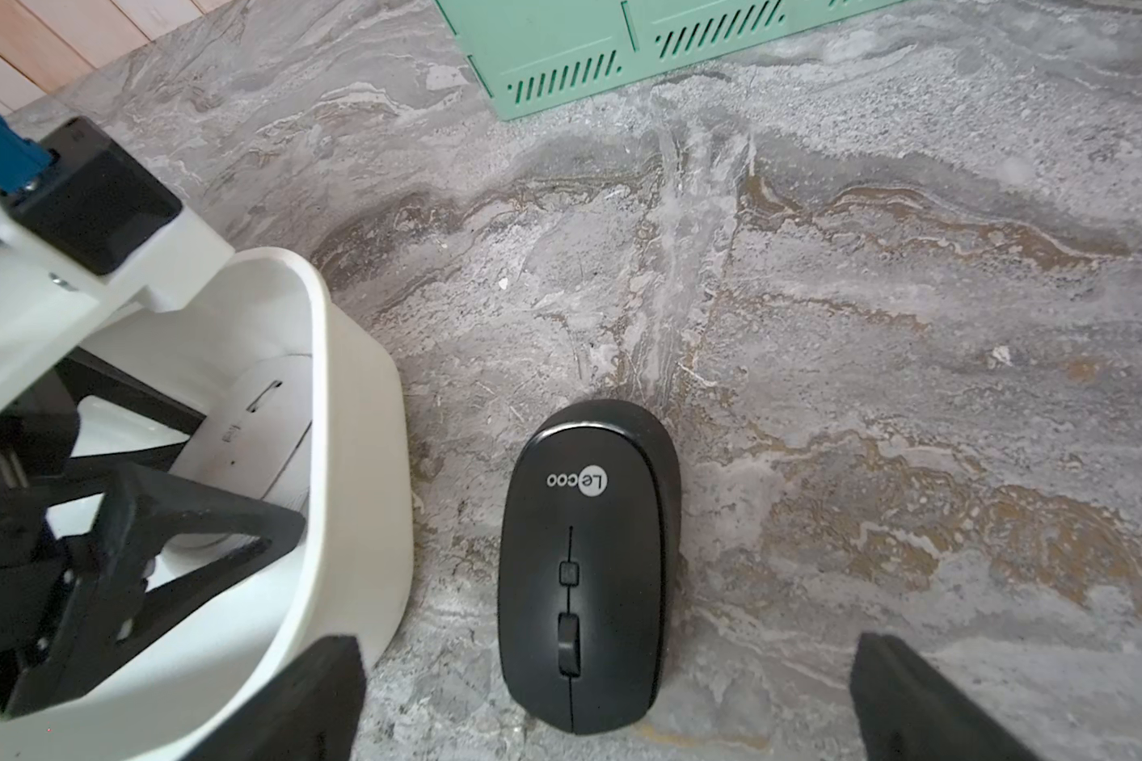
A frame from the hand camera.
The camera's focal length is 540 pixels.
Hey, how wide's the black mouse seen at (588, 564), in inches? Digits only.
2.3
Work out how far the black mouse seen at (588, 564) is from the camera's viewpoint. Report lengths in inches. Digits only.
6.7
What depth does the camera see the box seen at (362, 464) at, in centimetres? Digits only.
18.7
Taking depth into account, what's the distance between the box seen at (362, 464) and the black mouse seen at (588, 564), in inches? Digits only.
3.3
